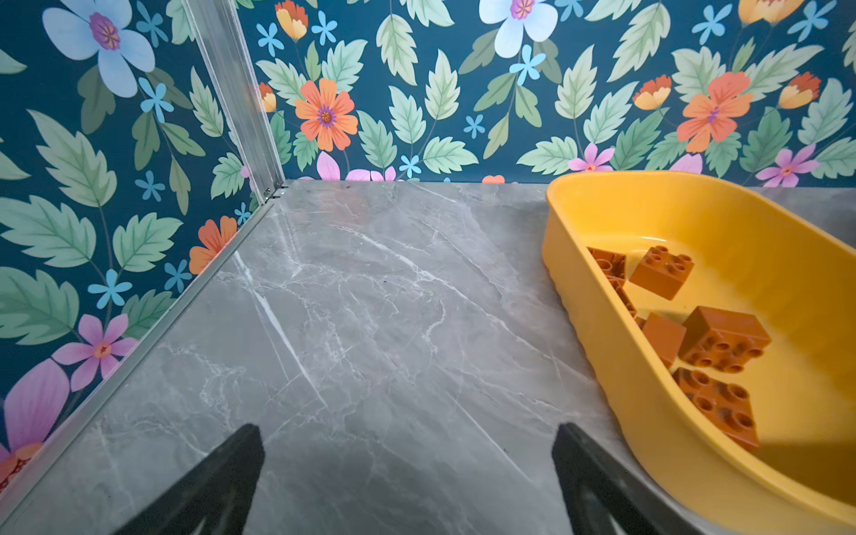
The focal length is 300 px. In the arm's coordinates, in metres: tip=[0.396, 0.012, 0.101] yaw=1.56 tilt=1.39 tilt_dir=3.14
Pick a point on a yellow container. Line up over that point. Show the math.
Yellow container: pixel (602, 333)
Going straight down, the gripper lands at: (414, 531)
Offset right in the image ~ 0.113 m
Offset up in the image ~ 0.074 m
Image right, in the arm's axes = (cos(yaw), sin(yaw)) = (cos(1.56), sin(1.56)) = (0.011, 1.000)
Image up, in the arm's axes = (-sin(yaw), cos(yaw)) = (-1.000, 0.011)
Move = offset right * image right + offset up * image up = 0.113 * (0.011, 1.000) + 0.074 * (-1.000, 0.011) = (-0.073, 0.114) m
Target = tip + move = (0.396, 0.012) + (-0.073, 0.114) = (0.323, 0.126) m
Distance to move = sqrt((-0.073)**2 + 0.114**2) = 0.135 m
Already lined up (within 0.02 m)? 0.135 >= 0.02, so no
